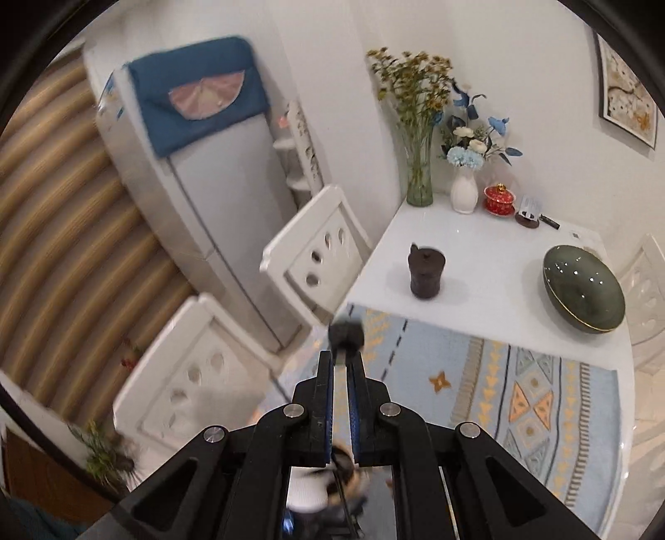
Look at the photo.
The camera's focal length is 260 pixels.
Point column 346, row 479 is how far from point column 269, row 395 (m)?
0.263
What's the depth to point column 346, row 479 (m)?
0.238
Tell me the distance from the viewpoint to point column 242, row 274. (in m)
1.035
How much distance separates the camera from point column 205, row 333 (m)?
0.490
